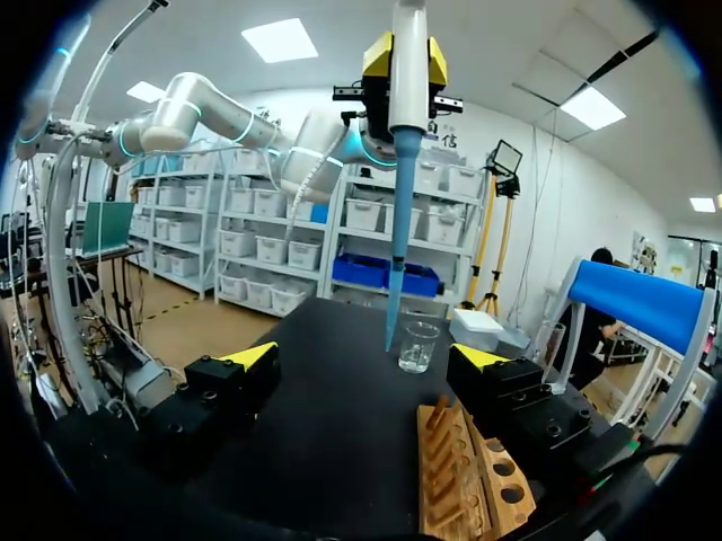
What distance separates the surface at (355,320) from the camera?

~62.1cm

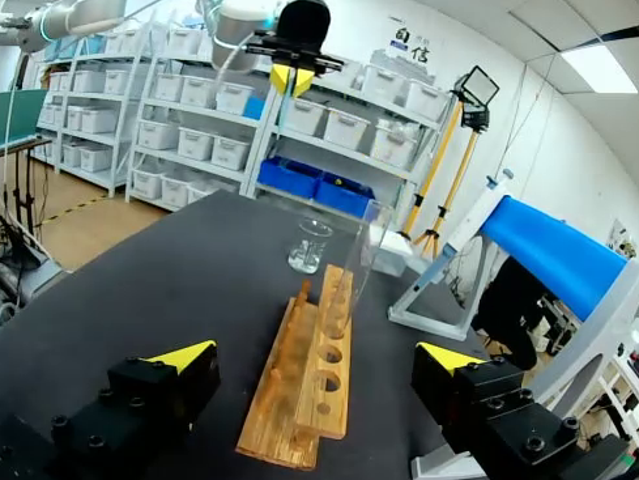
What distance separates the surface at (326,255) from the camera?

~60.6cm

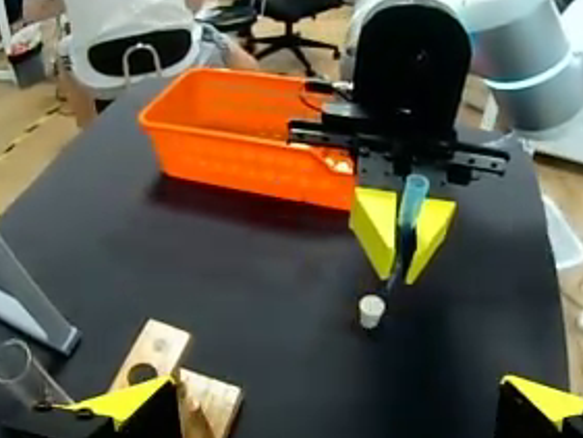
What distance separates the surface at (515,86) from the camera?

~36.1cm

